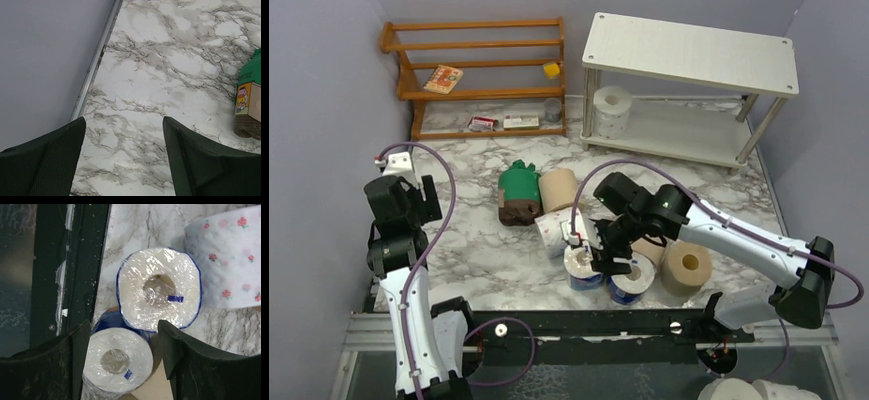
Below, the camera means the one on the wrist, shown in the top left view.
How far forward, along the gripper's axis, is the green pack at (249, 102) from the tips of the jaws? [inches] 3.3 inches forward.
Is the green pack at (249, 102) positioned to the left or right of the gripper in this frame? Pretty sure it's right.
